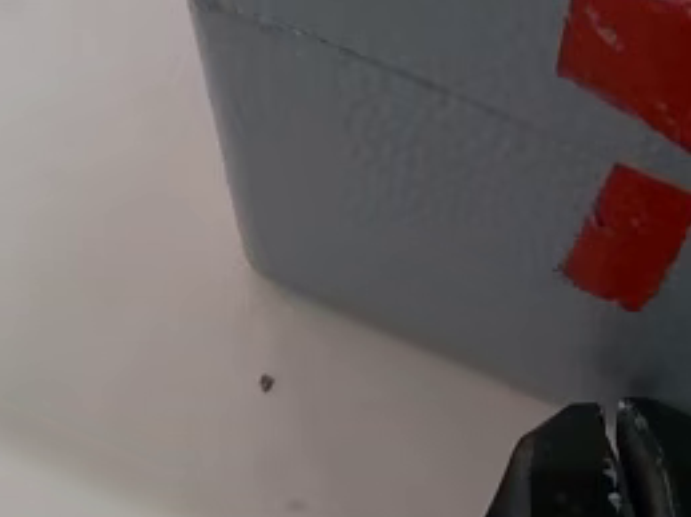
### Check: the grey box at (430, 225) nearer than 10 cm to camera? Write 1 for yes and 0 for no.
1

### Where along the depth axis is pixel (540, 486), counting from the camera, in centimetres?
8.0 cm.

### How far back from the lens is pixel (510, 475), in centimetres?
8.4 cm.

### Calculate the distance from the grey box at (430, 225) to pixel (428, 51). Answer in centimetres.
1.8 cm.

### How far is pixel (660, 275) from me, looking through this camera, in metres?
0.075 m.

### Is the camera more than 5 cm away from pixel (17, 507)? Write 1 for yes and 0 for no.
1

